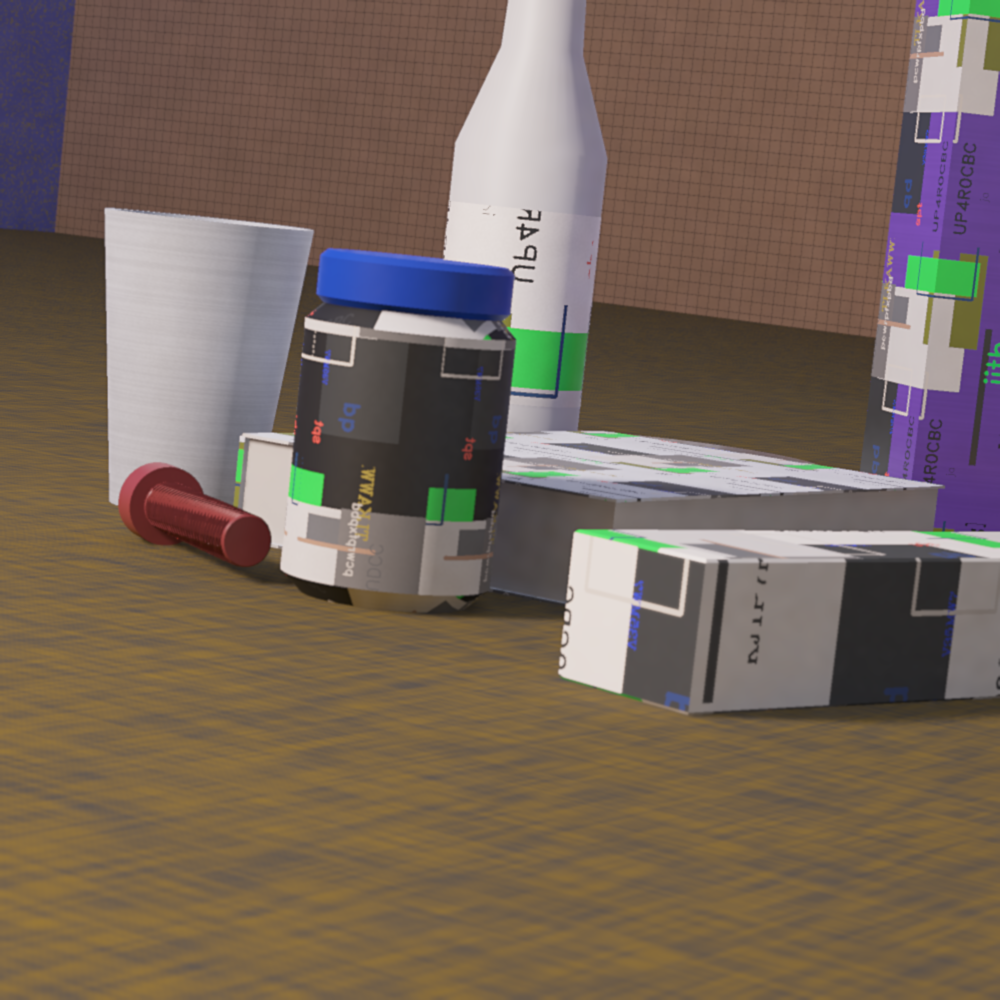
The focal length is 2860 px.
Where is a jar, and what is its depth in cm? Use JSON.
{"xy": [400, 432], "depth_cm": 79.1}
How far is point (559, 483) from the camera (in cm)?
86.6
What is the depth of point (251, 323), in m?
0.963
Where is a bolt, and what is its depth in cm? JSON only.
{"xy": [190, 516], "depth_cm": 84.8}
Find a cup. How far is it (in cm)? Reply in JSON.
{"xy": [196, 339], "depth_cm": 95.7}
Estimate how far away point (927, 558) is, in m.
0.735
